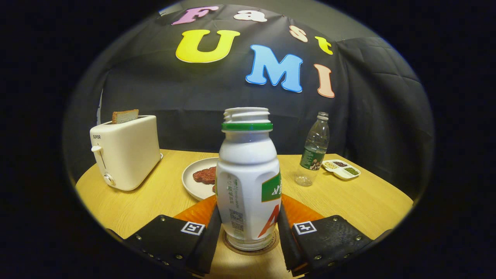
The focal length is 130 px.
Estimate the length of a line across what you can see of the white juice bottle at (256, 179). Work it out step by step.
Physical size ≈ 4.9 cm
Edges: (216, 179), (281, 179)
Size in the image = 281 − 216 = 65 px
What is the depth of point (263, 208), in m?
0.086
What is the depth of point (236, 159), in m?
0.082
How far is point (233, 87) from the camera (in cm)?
50.7
